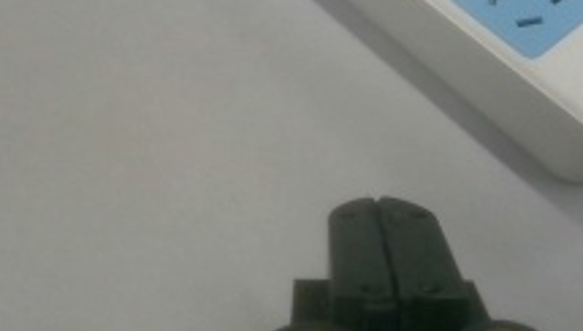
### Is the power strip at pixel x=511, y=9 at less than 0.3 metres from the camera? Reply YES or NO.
YES.

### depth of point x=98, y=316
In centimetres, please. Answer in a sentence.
Relative to the camera, point x=98, y=316 sits at a depth of 16.8 centimetres.

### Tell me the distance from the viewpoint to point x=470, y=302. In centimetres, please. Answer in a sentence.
Point x=470, y=302 sits 8.1 centimetres from the camera.

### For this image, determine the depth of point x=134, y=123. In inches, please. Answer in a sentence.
From where the picture was taken, point x=134, y=123 is about 7.8 inches away.

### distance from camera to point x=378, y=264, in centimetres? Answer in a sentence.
Point x=378, y=264 sits 8.8 centimetres from the camera.

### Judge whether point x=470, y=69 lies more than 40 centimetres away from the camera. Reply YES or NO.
NO.

